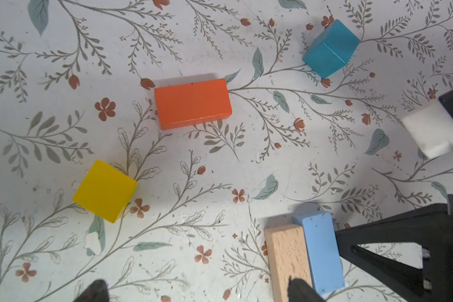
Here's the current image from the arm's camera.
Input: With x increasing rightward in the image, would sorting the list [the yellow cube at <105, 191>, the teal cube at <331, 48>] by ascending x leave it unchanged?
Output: yes
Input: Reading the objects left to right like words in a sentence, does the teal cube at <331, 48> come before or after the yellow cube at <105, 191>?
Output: after
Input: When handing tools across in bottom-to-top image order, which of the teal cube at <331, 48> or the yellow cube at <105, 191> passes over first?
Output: the yellow cube
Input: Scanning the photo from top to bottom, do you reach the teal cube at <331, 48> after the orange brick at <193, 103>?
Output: no
